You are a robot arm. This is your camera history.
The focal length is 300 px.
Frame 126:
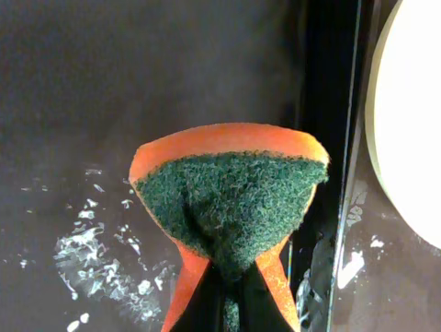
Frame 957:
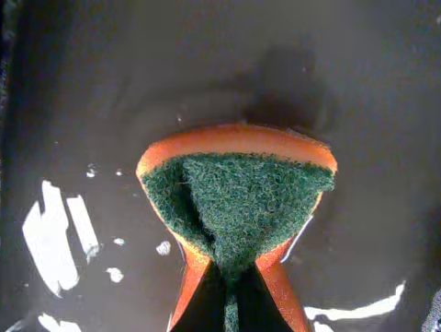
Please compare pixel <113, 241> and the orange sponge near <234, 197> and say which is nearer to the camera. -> orange sponge near <234, 197>
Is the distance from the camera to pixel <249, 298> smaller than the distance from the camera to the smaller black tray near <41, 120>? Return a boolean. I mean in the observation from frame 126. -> True
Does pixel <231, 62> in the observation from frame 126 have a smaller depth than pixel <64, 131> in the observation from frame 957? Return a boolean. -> False
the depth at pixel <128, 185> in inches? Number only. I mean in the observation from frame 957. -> 4.8
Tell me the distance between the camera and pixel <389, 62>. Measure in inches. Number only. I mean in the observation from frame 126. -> 5.4
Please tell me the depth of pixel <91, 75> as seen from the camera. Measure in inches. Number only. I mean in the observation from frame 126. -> 5.2
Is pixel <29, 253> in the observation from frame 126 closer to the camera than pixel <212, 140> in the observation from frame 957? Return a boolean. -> False
